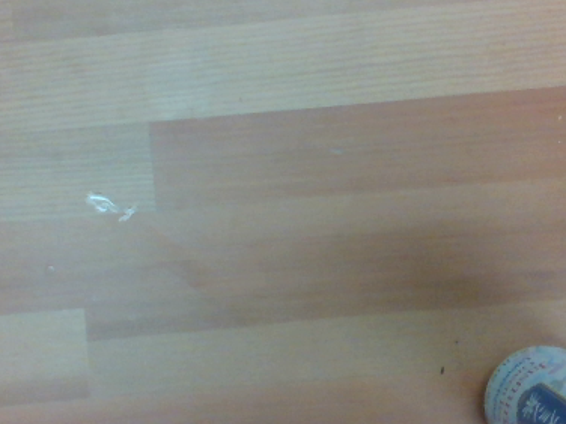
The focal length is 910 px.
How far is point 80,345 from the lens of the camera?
1.420 feet

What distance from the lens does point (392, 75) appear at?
17.32 inches

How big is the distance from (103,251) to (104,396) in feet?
0.23

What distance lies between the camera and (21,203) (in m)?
0.43

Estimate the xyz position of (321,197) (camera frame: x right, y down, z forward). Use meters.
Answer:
(0.018, -0.007, 0.439)

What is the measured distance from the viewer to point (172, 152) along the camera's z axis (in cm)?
43.5

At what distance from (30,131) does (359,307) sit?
17.8 centimetres

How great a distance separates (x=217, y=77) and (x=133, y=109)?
0.142 feet

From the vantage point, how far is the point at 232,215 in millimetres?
437

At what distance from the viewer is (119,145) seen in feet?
1.42

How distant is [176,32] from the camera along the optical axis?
1.425 ft

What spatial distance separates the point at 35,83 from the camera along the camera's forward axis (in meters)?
0.43

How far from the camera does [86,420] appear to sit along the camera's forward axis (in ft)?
1.42

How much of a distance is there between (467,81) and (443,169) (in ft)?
0.14

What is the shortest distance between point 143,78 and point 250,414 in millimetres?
168

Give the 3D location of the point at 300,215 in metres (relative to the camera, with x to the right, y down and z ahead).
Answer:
(0.008, 0.002, 0.439)

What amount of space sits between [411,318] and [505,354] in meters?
0.05

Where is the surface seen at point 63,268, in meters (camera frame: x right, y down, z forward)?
(-0.105, 0.027, 0.432)
